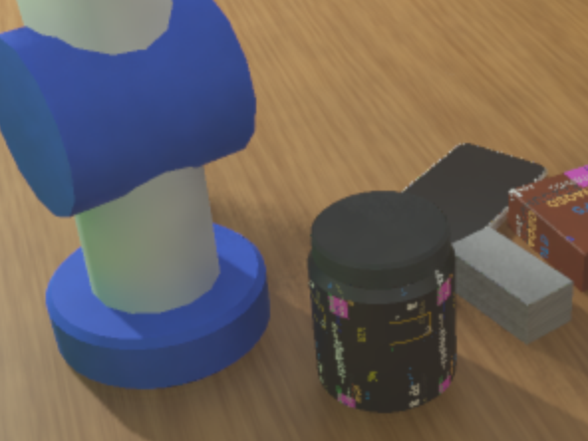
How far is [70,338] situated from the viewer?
0.633m

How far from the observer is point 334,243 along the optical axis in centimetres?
56.6

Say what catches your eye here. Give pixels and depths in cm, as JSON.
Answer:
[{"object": "jar", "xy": [384, 300], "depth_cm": 55.6}, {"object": "block", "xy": [511, 285], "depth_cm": 63.8}]

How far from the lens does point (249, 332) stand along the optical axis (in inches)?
25.38

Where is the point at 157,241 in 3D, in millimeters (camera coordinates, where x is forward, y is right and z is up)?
(612, -69, -11)

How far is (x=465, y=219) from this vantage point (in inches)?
28.85

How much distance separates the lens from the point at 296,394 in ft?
2.039

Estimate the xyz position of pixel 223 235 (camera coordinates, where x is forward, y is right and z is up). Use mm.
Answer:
(691, -40, -9)

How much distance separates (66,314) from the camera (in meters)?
0.640

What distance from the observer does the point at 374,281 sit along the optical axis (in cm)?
55.2

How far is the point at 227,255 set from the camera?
67.4cm
